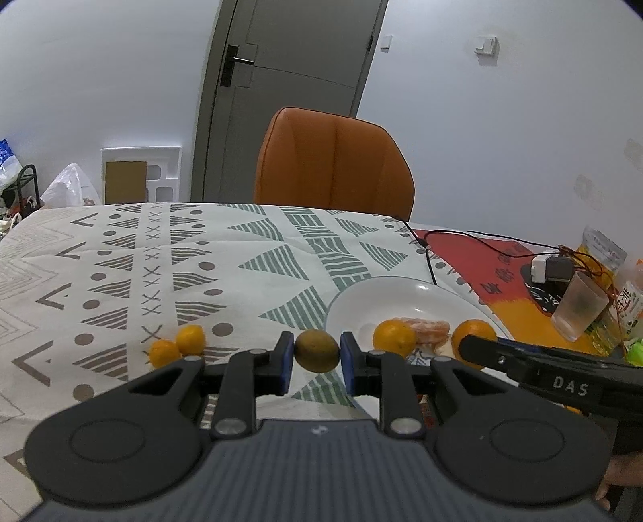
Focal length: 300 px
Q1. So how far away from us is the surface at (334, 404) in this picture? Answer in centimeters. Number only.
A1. 21

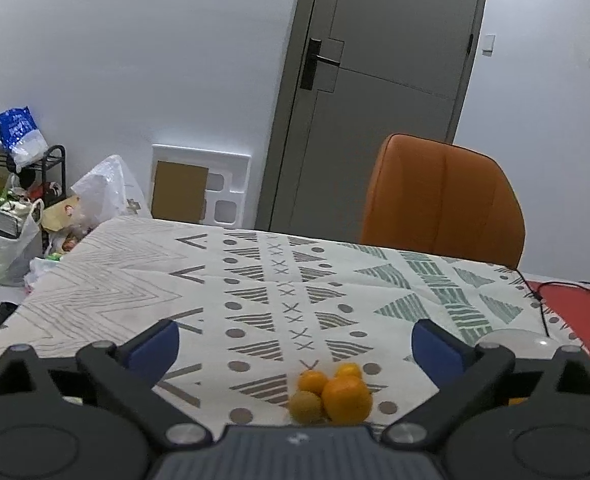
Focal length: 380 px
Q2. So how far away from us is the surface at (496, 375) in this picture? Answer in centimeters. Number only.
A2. 8

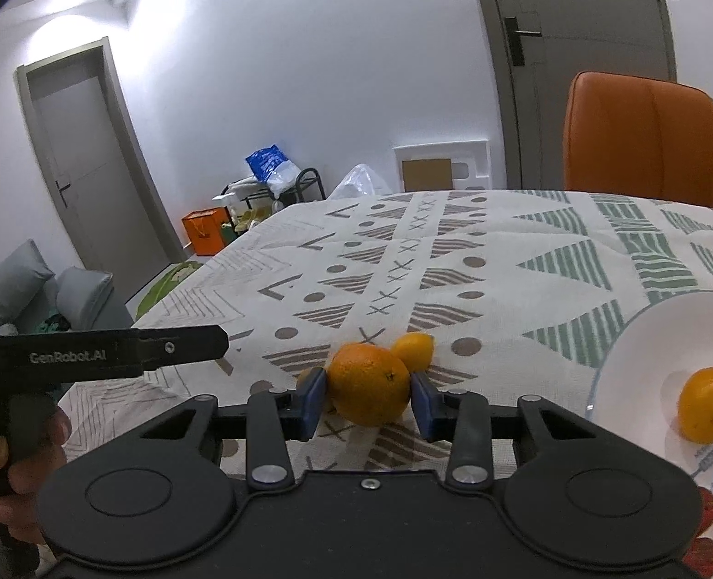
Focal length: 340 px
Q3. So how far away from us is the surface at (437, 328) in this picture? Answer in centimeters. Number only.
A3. 22

